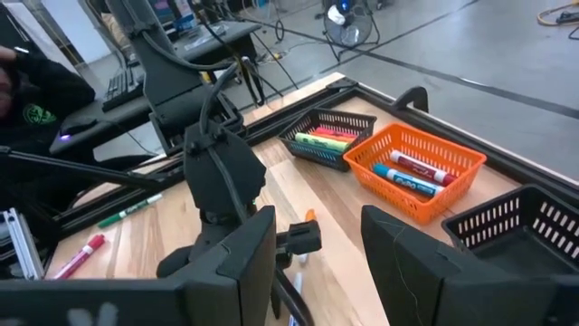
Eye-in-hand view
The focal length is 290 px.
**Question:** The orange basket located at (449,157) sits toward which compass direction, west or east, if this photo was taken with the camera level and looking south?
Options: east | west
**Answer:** west

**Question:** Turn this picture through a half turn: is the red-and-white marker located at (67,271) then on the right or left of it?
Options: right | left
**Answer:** right

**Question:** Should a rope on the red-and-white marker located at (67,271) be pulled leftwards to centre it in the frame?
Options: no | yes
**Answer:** no

